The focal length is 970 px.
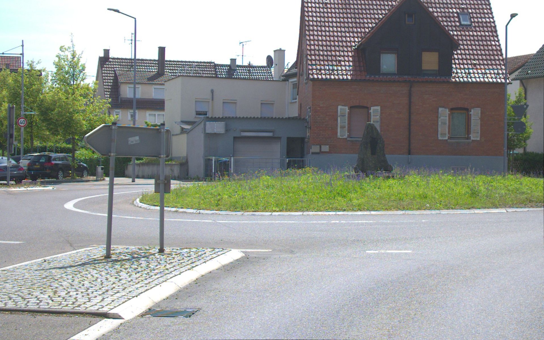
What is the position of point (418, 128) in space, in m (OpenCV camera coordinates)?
(7.02, -1.80, 45.92)

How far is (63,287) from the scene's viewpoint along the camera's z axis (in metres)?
9.86

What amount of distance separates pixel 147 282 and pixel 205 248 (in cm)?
337

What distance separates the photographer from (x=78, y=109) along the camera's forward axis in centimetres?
5057

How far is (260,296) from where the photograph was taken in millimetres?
9985

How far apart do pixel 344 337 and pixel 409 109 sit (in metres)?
39.0

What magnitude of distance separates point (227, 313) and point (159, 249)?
497cm

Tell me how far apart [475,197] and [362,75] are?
22.7 metres

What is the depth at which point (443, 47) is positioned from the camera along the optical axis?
46167 mm

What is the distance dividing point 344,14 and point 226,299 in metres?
40.0

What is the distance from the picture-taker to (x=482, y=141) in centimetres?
4612

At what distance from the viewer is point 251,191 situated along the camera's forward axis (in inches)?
1038

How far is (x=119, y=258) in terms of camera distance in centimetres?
1235

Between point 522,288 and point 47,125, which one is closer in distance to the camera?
point 522,288

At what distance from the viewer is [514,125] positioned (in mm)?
45625

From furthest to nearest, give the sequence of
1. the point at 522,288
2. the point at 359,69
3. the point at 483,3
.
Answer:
the point at 483,3
the point at 359,69
the point at 522,288

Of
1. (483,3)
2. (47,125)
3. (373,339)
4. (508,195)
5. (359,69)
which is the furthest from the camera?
(47,125)

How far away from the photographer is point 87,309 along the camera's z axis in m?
8.81

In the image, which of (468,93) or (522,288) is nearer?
(522,288)

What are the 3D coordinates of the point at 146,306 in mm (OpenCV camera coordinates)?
(-1175, 1316, 9225)

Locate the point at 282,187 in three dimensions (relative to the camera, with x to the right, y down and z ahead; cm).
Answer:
(34, 58, 2649)

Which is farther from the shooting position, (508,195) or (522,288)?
(508,195)

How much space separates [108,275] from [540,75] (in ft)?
173
